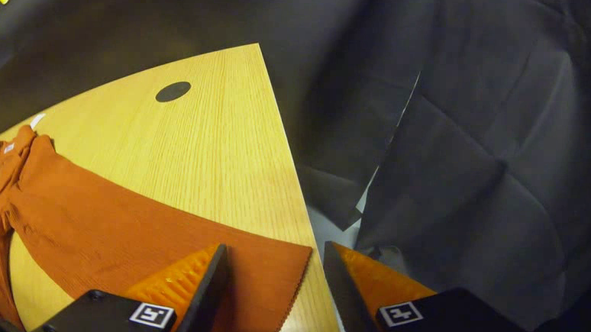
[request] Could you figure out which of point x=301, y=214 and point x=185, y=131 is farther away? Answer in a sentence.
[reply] Point x=185, y=131 is the more distant one.
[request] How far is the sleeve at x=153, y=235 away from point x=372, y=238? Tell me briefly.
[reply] Looks like 70.9 cm.
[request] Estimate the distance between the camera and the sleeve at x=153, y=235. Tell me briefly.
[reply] 15.0 cm, roughly.
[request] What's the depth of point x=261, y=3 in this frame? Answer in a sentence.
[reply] I'd say 33.7 cm.
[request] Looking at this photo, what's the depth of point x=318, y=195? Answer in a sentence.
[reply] The depth is 78.3 cm.
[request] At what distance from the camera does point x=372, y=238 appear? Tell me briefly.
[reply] 73.1 cm, roughly.
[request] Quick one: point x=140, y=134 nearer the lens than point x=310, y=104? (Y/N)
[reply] Y
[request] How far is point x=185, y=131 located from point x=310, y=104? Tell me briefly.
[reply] About 35.7 cm.
